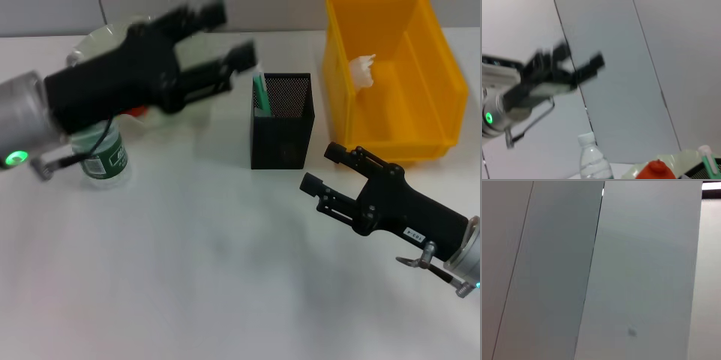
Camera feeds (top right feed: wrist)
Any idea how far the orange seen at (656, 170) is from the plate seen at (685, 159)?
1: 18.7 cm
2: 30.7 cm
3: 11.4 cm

3

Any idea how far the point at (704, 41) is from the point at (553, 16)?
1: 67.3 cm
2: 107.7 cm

1

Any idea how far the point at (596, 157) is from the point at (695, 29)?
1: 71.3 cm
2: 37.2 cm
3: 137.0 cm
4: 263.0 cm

2

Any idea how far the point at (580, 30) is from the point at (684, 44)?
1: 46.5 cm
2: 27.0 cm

1

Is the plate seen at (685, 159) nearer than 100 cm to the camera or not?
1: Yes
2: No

1

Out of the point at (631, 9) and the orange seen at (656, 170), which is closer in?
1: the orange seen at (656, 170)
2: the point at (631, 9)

1

